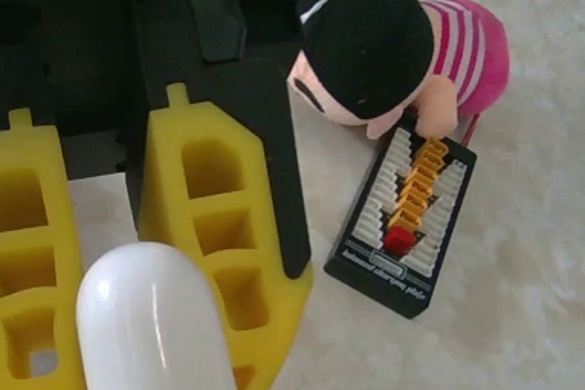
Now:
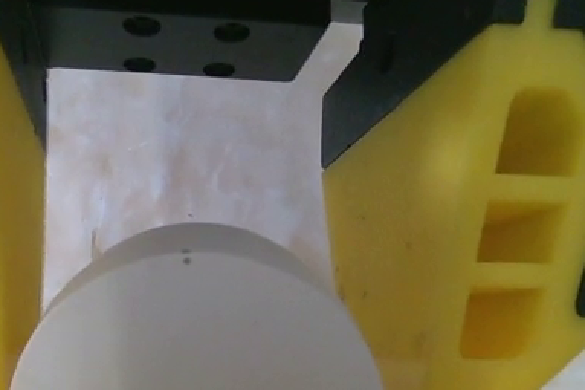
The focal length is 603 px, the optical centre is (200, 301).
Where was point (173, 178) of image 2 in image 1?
out of view
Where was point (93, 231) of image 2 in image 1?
out of view
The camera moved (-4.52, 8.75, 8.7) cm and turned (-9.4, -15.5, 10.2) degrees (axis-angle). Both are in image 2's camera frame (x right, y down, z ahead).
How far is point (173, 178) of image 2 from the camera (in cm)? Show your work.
Same point in image 1: out of view, so can't triangulate
Depth: about 23.9 cm
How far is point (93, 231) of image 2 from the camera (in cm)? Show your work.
Same point in image 1: out of view, so can't triangulate
Depth: about 23.6 cm
